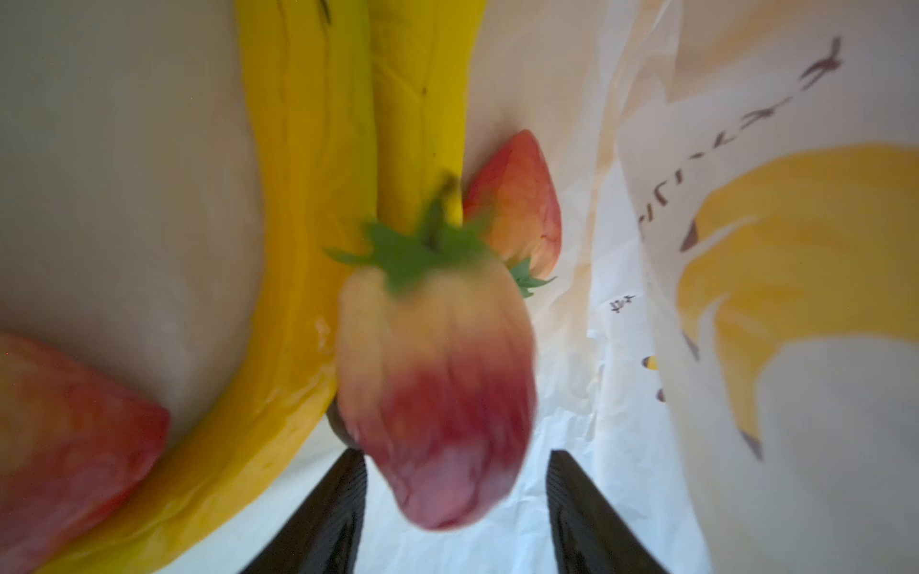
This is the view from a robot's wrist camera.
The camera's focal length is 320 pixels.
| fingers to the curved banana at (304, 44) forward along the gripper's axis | 2 centimeters |
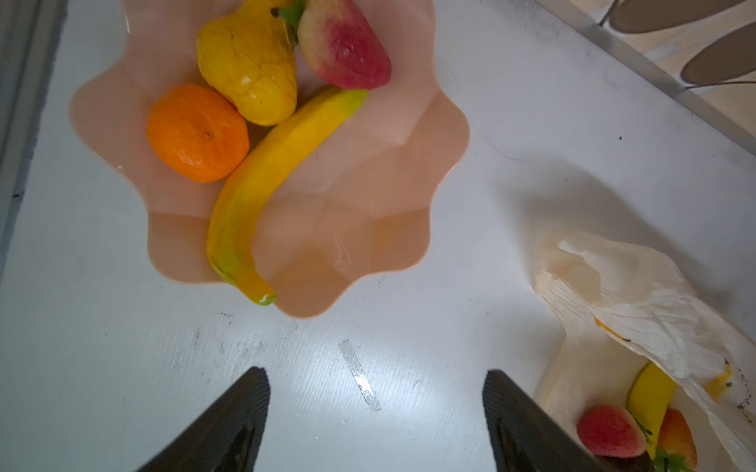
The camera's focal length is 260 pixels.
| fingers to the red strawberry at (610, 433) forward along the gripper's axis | 13 centimeters |
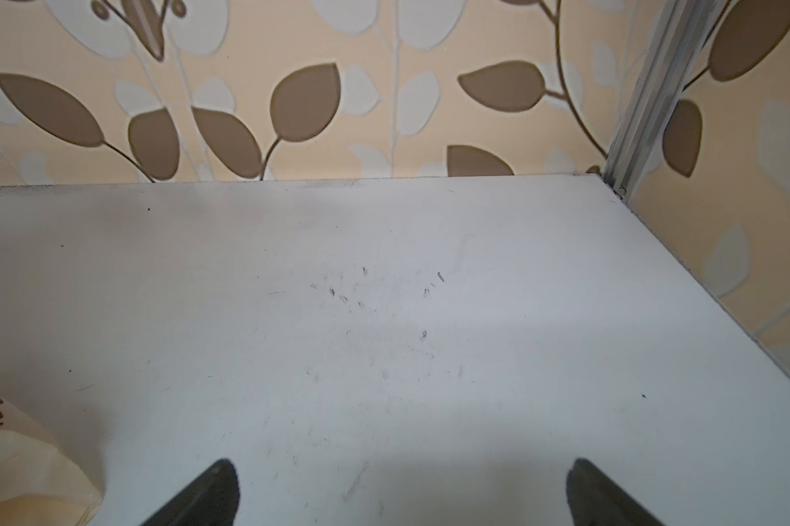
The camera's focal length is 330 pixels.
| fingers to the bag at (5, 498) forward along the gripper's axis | 4 centimeters |
